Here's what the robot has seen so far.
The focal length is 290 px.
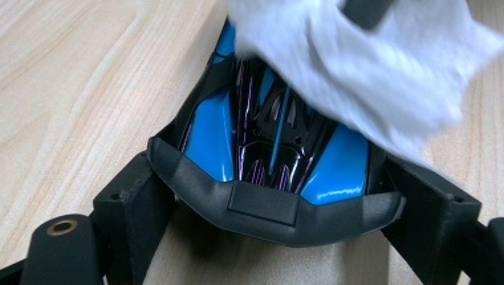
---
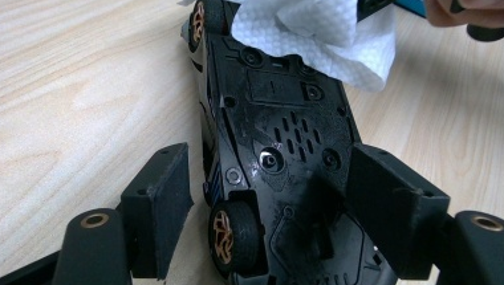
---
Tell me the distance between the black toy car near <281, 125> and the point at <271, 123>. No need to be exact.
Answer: ~4 mm
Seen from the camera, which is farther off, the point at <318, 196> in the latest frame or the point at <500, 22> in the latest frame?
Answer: The point at <500, 22> in the latest frame is further.
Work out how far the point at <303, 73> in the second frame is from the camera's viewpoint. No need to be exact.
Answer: That's 120 mm.
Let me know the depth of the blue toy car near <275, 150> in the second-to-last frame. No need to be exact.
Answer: 74 mm.
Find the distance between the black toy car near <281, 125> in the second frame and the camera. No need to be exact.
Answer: It's 102 mm away.
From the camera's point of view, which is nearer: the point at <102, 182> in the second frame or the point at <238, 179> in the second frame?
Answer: It's the point at <238, 179> in the second frame.
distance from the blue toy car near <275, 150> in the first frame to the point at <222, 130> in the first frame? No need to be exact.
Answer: approx 15 mm
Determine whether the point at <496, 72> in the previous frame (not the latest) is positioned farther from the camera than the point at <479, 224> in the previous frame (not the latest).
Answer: Yes
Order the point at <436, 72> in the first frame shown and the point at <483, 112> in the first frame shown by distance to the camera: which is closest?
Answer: The point at <436, 72> in the first frame shown, it seems.
